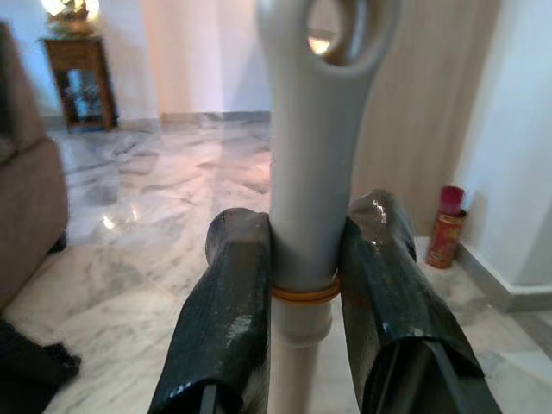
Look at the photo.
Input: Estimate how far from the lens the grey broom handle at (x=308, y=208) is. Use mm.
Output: 81 millimeters
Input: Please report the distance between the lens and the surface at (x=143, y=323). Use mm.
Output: 1063 millimeters
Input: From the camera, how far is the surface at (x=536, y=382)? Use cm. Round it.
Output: 90 centimeters
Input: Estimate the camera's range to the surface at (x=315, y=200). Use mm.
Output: 79 millimeters
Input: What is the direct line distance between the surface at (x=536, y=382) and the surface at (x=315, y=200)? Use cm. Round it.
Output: 115 centimeters
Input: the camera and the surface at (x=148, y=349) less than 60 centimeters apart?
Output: No
